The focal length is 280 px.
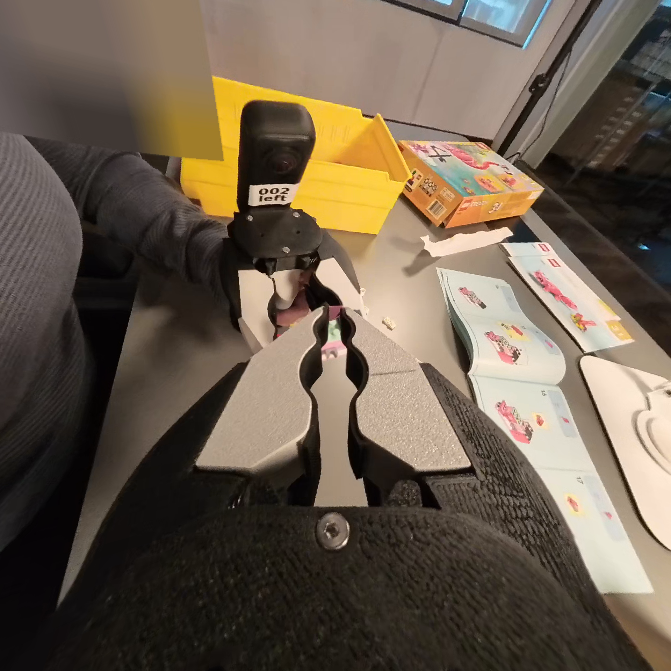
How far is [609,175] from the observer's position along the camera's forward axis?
3.066m

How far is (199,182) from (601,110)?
158.69 inches

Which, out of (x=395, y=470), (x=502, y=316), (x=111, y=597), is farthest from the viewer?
(x=502, y=316)

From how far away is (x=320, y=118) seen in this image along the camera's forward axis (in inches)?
18.76

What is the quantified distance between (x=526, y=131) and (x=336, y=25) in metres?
2.030

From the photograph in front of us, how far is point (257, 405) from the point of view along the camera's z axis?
0.263ft

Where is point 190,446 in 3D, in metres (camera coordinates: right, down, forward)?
(-0.036, 0.027, 0.069)

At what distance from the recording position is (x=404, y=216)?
20.28 inches

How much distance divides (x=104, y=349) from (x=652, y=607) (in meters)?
0.611

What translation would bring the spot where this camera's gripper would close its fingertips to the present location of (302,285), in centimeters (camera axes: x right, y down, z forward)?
(-2.9, -3.2, 10.1)

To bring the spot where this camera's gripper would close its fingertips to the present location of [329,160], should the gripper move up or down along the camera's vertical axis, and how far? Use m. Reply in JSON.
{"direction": "up", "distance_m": 0.317}

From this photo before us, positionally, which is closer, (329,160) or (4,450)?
(4,450)

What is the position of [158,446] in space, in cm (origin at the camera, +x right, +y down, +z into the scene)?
(-4.4, 2.7, 6.9)

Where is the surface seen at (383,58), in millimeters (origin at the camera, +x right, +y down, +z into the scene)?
(403, -2327, 2362)

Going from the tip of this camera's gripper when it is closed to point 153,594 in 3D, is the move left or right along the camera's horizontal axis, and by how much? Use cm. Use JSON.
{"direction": "left", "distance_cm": 2.7}

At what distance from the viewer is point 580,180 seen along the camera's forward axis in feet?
10.022

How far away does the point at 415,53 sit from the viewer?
2.381 metres

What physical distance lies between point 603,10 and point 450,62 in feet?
3.674

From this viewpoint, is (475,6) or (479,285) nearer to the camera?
(479,285)

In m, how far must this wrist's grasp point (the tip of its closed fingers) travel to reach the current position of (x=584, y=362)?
0.423

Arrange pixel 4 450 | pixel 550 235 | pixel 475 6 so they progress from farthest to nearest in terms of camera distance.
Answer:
pixel 475 6, pixel 550 235, pixel 4 450

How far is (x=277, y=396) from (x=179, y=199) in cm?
32.2

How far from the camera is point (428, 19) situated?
2.238 m

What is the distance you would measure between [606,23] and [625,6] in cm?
12.1

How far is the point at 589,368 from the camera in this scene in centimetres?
38.6

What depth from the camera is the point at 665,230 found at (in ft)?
9.178

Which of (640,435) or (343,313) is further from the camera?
(640,435)
